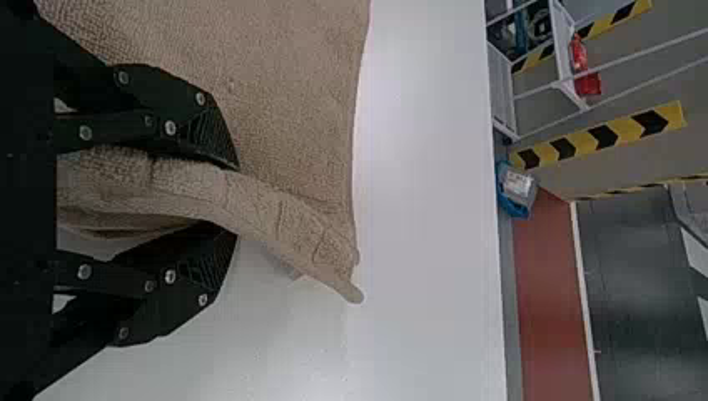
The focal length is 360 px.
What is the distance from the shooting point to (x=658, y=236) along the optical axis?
4.28 metres

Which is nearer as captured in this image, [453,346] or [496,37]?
[453,346]

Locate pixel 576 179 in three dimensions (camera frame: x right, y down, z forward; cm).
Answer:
(131.9, -11.7, 218.6)

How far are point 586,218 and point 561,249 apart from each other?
0.64 meters

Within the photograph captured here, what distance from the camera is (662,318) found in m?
3.63

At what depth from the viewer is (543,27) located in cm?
223.0

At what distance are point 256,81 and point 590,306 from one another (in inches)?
117.75

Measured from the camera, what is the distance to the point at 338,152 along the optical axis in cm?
25.5

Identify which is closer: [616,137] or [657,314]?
[616,137]

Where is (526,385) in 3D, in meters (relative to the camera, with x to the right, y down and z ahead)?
(0.842, 0.936, 1.808)

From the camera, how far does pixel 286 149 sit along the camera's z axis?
0.23 meters

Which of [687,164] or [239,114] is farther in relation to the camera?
[687,164]

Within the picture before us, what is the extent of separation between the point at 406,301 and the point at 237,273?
131 mm

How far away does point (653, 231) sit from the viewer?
4.17 metres

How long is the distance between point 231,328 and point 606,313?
3.29 meters

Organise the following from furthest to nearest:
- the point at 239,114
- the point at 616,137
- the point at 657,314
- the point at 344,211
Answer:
1. the point at 657,314
2. the point at 616,137
3. the point at 344,211
4. the point at 239,114

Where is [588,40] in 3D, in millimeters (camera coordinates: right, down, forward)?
(1246, -859, 1953)

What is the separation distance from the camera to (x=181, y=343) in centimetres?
17.2

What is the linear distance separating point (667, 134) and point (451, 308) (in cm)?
195.3

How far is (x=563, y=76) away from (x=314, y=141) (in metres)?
1.76

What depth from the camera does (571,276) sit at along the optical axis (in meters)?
2.45

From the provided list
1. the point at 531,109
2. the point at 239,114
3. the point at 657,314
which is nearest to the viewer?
the point at 239,114

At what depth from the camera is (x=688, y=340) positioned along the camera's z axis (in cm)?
411.8
